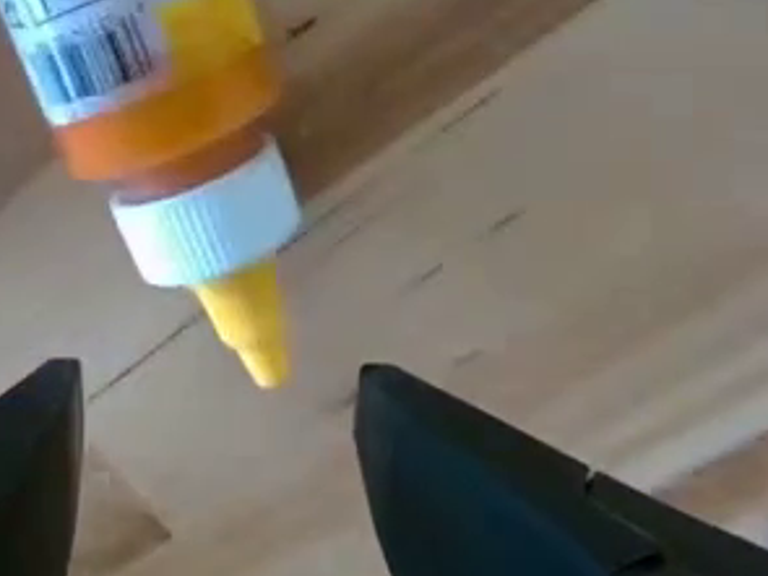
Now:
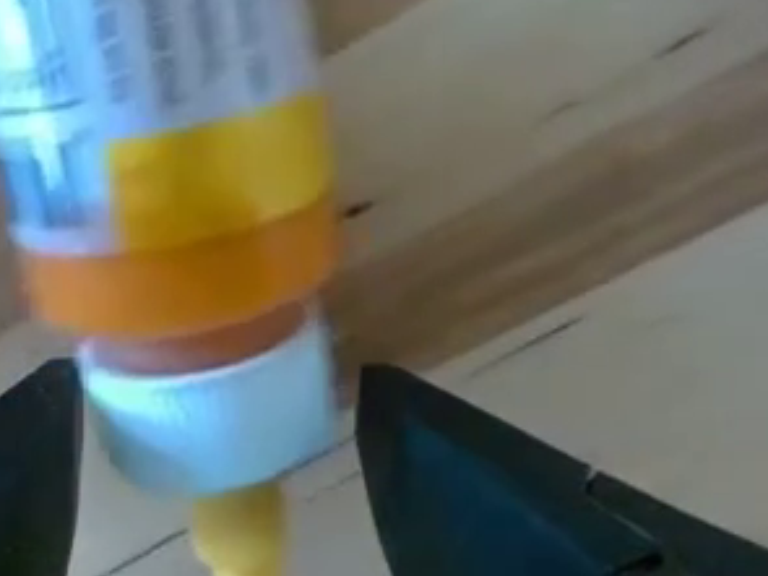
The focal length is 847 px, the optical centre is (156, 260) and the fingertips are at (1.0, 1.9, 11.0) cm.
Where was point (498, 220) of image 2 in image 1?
[416, 20]
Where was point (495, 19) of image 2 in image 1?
out of view
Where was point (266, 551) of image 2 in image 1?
[270, 323]
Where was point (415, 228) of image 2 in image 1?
[348, 38]
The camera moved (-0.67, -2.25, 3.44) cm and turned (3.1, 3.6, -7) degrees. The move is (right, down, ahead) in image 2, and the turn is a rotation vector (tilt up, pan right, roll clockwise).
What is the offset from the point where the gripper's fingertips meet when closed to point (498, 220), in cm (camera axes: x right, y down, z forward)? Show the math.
In image 1: (416, 20)
Lens distortion: small
Without the rotation = (416, 20) rotated by (-3.1, -3.6, 7) degrees = (380, 102)
Shift in x = 380 - 498 = -118 px
Pixels from centre = 380 - 156 = 224 px
Depth = (focal length × move right - pixels from centre × move ahead) / shift = (847 × (-0.67) - 224 × 3.44) / (-118) = (-567.49 - 770.56) / (-118) = -1338.05 / (-118) = 11.3 cm
Right of the camera = (x - centre x) × depth / focal length = (498 - 156) × 11.3 / 847 = 4.6 cm
Down from the camera = (y - centre y) × depth / focal length = (220 - 260) × 11.3 / 847 = -0.5 cm
Offset = (right, down, depth) - fingertips = (4.6, -0.5, 11.3) - (1.0, 1.9, 11.0) = (3.6, -2.4, 0.3) cm
Between the fingers? no
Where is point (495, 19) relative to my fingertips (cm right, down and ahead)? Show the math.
In image 1: out of view, so can't triangulate
Depth by eye ≈ 10.7 cm
Right of the camera = (x - centre x) × depth / focal length = (495 - 156) × 10.7 / 847 = 4.3 cm
Down from the camera = (y - centre y) × depth / focal length = (19 - 260) × 10.7 / 847 = -3.0 cm
Offset = (right, down, depth) - fingertips = (4.3, -3.0, 10.7) - (1.0, 1.9, 11.0) = (3.3, -4.9, -0.3) cm
Between the fingers? no
